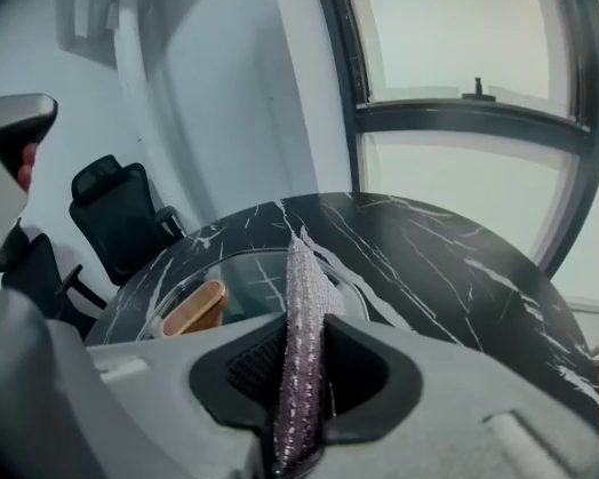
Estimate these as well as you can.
What's the as-the-crow-flies distance from the spot at (280, 264) to the sparkly scrub cloth at (301, 327), in mm? A rough figure will do.
174 millimeters.

The sparkly scrub cloth at (301, 327) — depth, in mm? A rough figure will do.
97 millimeters.

Is the spot at (319, 164) more than 300 millimeters from where the picture was taken?
Yes.

Where along the depth axis is the spot at (244, 292), counting from the camera, in mm? A rough figure will do.
238 millimeters.

How much is the distance from the spot at (244, 292) to the spot at (416, 84), in mm? A rough figure will do.
791 millimeters.

How far does the spot at (280, 264) lie from the point of view of this shot, in mm? A rough figure will do.
268 millimeters.

How far from the camera would you say the spot at (416, 84) is, in mm? A rough figure will do.
381 millimeters.

